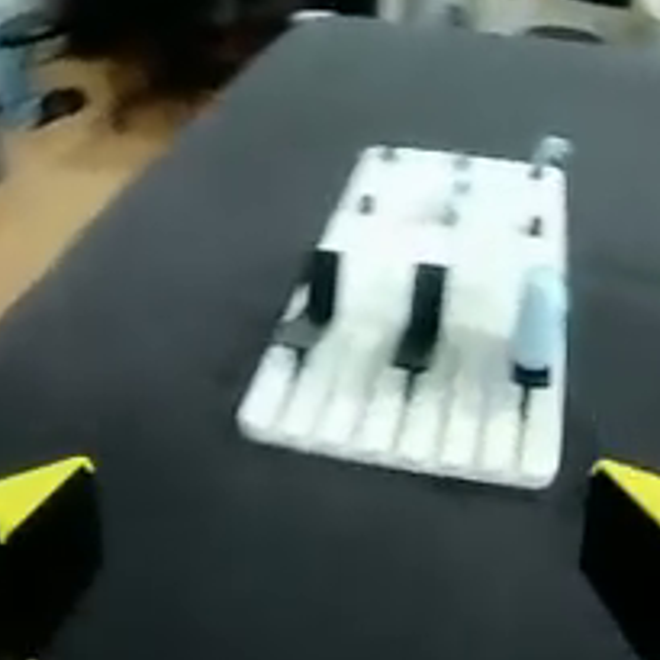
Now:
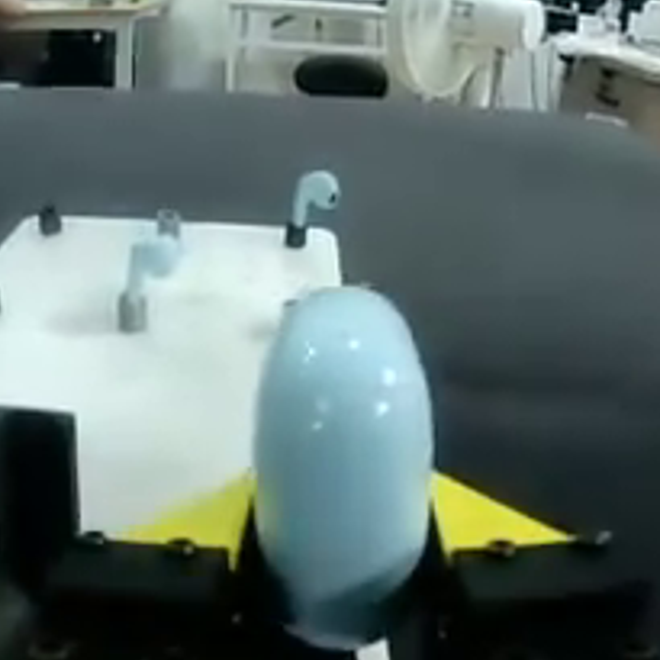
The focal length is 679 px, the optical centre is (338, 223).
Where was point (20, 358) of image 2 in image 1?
[391, 237]
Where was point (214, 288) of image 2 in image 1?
[495, 201]
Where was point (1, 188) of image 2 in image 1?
[348, 118]
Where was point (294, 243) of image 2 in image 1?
[540, 176]
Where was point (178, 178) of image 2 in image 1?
[459, 118]
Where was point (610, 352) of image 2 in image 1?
out of view
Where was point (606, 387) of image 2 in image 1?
out of view
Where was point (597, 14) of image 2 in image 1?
out of view
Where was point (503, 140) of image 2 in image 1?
out of view
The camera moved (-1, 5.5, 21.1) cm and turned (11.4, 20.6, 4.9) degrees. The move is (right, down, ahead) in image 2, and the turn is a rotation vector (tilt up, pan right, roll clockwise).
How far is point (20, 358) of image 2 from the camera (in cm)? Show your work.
Same point in image 1: (391, 237)
Lens distortion: too large to triangulate
Depth by eye ≈ 21.2 cm
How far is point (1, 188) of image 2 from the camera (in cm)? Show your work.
Same point in image 1: (348, 118)
Lens distortion: too large to triangulate
Depth by eye ≈ 37.4 cm
